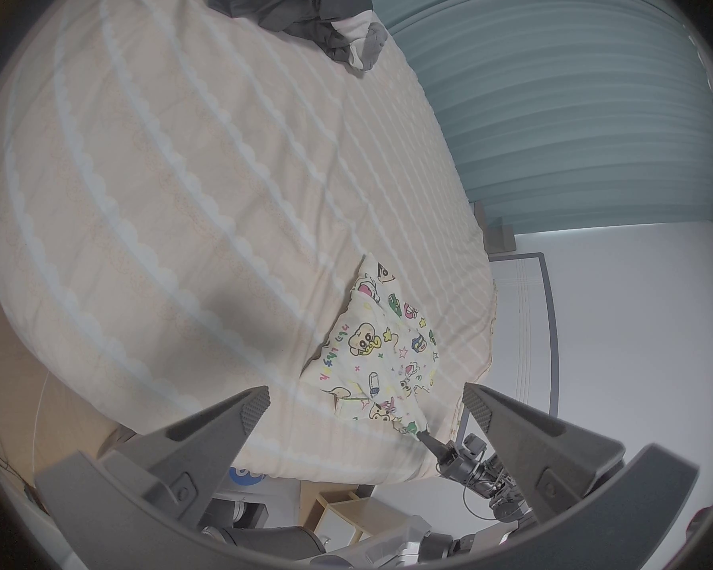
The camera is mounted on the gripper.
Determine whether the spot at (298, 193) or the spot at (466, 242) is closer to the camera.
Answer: The spot at (298, 193).
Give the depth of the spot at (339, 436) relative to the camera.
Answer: 0.278 meters.
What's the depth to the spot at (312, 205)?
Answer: 0.272 meters.
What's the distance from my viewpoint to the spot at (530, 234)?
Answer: 1.342 meters.
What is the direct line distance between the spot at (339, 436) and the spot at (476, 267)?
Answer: 0.901 meters.
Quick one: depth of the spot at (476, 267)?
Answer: 0.878 meters.
